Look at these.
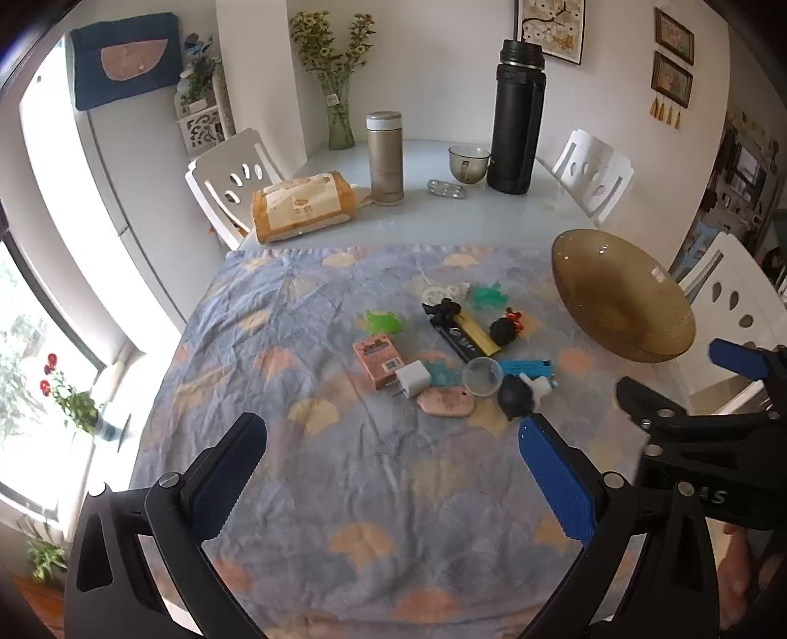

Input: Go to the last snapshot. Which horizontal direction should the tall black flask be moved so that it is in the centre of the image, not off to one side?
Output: Left.
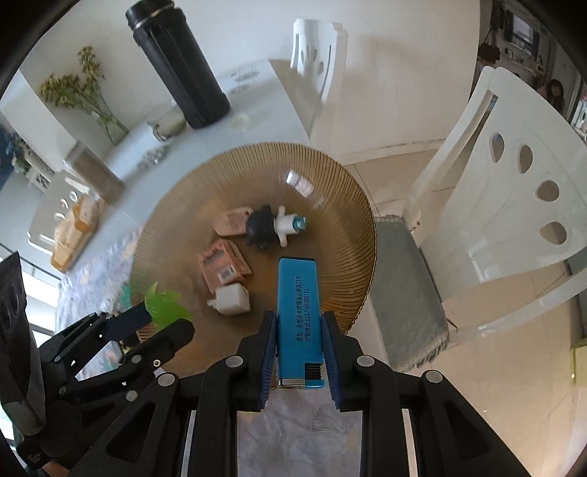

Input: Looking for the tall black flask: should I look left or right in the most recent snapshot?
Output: Left.
